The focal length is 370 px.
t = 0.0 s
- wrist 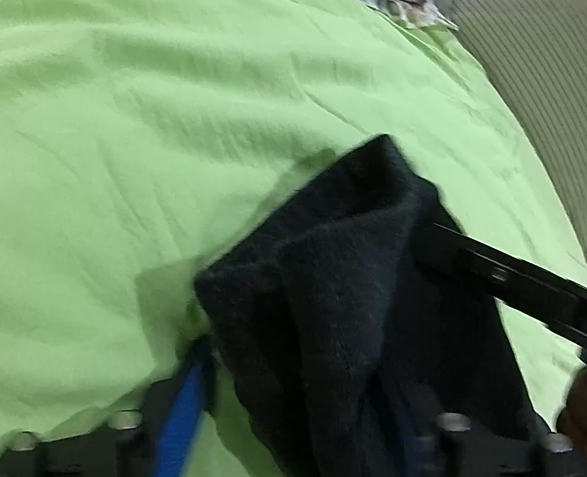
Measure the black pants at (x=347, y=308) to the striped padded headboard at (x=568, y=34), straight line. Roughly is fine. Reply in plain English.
Between the black pants at (x=347, y=308) and the striped padded headboard at (x=568, y=34), the distance is 545 millimetres.
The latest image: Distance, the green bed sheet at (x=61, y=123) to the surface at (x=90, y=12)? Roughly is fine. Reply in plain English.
The 3D distance between the green bed sheet at (x=61, y=123) and the surface at (x=90, y=12) comes to 65 millimetres.
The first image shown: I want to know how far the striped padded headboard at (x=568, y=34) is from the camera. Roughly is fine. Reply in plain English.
Measured from the camera, the striped padded headboard at (x=568, y=34) is 347 millimetres away.
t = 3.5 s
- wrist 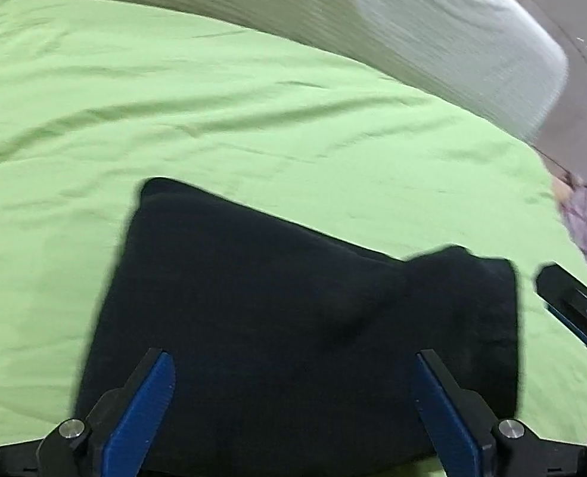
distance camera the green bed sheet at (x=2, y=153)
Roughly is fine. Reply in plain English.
The green bed sheet at (x=2, y=153) sits 231 millimetres from the camera.
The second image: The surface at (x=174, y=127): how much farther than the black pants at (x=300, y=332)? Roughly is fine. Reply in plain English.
Subtracting the depth of the black pants at (x=300, y=332) from that of the surface at (x=174, y=127) gives 145 millimetres.
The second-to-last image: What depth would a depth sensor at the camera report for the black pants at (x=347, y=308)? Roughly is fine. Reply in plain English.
The black pants at (x=347, y=308) are at a depth of 106 millimetres.
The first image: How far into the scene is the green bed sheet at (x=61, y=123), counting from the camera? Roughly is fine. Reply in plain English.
The distance from the camera to the green bed sheet at (x=61, y=123) comes out to 107 millimetres.
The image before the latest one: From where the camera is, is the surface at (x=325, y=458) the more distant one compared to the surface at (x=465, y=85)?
no
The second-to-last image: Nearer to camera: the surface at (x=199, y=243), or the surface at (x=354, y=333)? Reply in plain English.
Between the surface at (x=199, y=243) and the surface at (x=354, y=333), the one closer to the camera is the surface at (x=354, y=333).
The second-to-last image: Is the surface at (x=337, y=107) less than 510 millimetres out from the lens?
yes
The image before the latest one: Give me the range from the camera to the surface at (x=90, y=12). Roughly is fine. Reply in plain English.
Looking through the camera, the surface at (x=90, y=12) is about 124 millimetres away.
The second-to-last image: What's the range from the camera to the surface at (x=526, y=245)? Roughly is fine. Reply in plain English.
From where the picture was taken, the surface at (x=526, y=245) is about 345 millimetres away.
